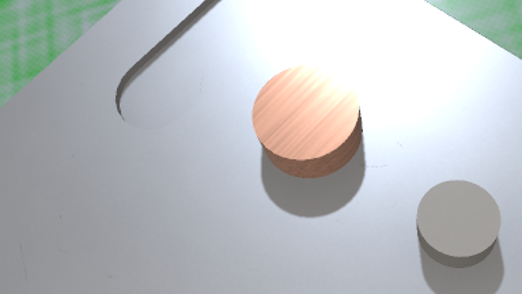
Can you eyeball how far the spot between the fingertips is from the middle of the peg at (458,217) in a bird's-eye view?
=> approx. 62 mm
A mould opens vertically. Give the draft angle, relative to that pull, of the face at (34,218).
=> approx. 90 deg
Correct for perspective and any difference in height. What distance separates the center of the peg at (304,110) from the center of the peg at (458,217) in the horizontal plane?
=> approx. 48 mm
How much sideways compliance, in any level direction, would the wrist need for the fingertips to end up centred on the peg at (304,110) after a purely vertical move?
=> approx. 63 mm
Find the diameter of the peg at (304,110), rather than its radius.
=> approx. 29 mm
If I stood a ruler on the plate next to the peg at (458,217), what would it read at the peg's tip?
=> approx. 10 mm
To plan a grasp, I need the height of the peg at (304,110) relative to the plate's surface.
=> approx. 12 mm
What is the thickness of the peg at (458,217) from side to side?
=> approx. 19 mm
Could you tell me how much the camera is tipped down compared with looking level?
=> approx. 61 deg
